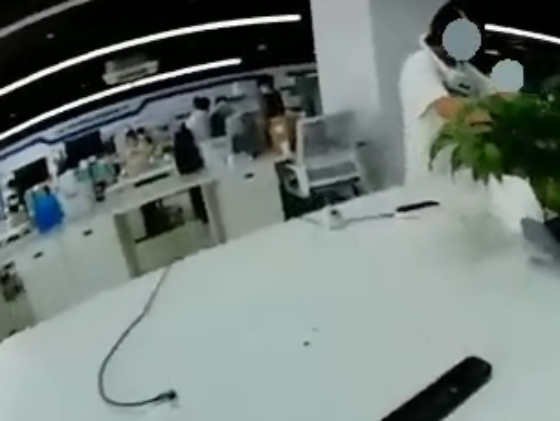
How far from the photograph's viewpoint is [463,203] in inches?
37.12

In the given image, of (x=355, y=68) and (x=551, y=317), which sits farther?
(x=355, y=68)

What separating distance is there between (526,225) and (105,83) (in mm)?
6030

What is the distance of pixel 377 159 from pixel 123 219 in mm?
2101

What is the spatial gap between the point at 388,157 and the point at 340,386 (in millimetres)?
2844

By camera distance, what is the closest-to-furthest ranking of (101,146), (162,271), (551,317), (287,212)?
(551,317), (162,271), (287,212), (101,146)

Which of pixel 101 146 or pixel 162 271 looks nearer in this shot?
pixel 162 271

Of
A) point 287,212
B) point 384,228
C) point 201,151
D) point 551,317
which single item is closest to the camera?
point 551,317

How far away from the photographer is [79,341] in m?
0.713

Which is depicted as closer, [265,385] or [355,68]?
[265,385]

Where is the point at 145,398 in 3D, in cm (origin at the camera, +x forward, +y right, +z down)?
(48.1, -20.6, 24.5)

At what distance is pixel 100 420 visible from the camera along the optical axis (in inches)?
17.81

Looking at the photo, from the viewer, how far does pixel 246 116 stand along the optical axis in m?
3.449

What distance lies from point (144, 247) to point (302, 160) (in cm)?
222.6

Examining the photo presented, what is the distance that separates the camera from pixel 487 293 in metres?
0.505

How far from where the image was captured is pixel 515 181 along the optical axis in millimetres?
635

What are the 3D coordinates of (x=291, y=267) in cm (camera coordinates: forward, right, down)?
(79.0, 2.2, 11.5)

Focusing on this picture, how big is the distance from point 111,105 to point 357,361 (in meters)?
6.002

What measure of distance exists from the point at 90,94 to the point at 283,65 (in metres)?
3.026

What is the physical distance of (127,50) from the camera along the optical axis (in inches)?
205.31

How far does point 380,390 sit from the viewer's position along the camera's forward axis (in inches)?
15.11

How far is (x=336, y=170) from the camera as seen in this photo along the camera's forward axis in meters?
2.778

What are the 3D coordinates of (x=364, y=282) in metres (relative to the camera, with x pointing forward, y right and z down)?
(0.646, 0.144, 0.123)
